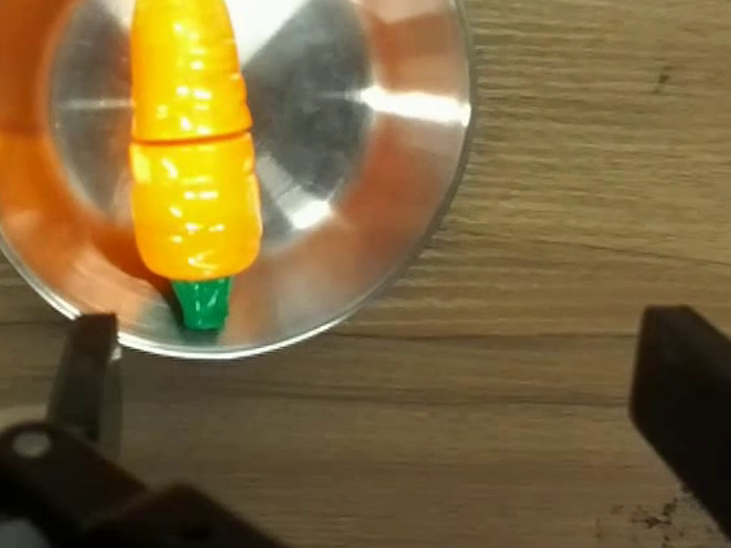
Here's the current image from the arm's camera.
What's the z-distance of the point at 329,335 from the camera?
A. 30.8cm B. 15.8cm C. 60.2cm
A. 30.8cm
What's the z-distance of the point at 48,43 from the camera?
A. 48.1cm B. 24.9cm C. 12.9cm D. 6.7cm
B. 24.9cm
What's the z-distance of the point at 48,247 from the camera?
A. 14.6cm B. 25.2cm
B. 25.2cm
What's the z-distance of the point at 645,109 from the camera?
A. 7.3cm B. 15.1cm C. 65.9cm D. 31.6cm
D. 31.6cm
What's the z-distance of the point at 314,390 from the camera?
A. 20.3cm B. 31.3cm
B. 31.3cm
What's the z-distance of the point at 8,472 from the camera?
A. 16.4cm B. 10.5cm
B. 10.5cm
